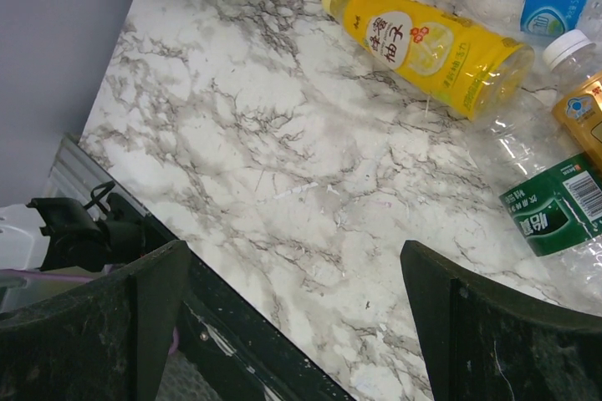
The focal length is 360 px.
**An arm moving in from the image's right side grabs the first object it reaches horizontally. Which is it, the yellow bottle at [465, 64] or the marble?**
The yellow bottle

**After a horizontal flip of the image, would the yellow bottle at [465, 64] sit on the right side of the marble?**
No

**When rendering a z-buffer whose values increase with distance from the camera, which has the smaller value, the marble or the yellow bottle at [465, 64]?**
The yellow bottle

